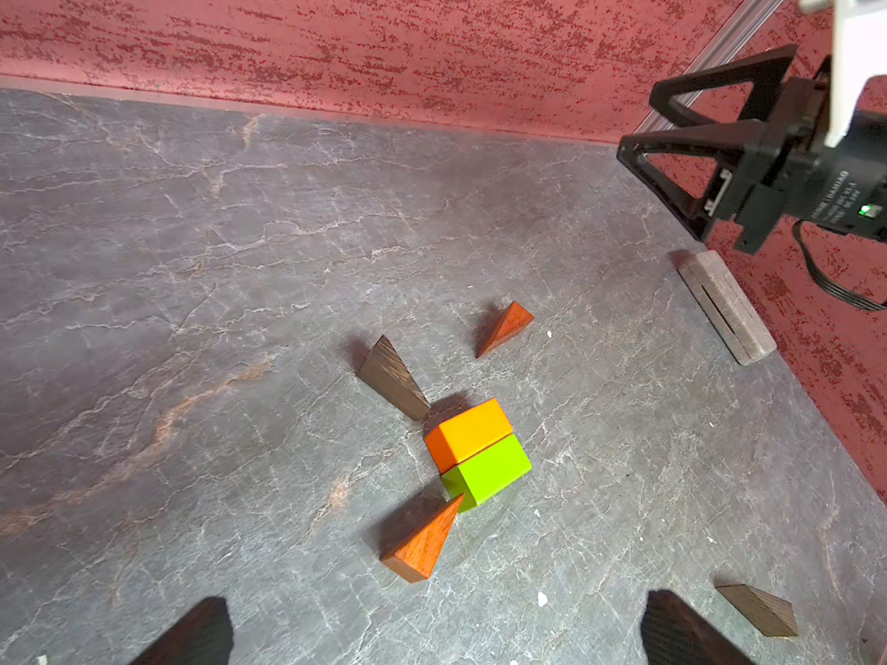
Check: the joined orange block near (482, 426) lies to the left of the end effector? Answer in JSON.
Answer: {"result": false}
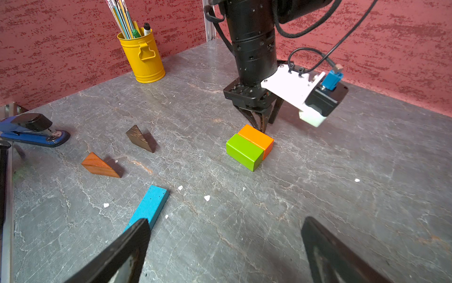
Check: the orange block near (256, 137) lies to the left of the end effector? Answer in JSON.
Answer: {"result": false}
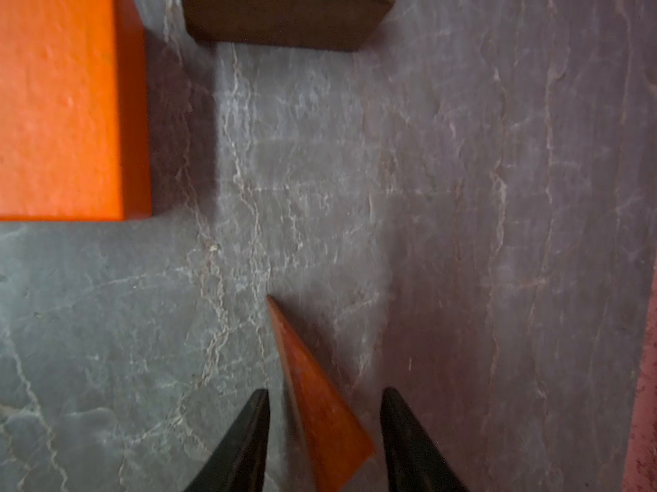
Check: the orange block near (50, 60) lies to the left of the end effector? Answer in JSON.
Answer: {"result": true}
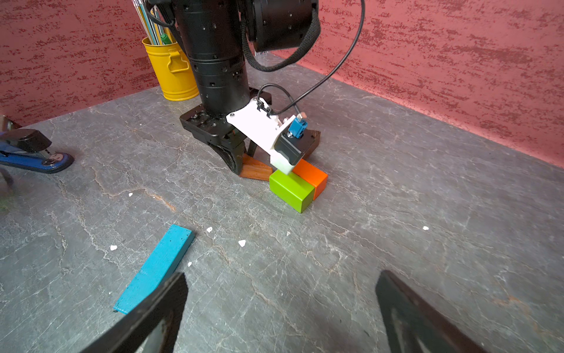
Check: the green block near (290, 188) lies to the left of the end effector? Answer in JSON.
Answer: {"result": false}
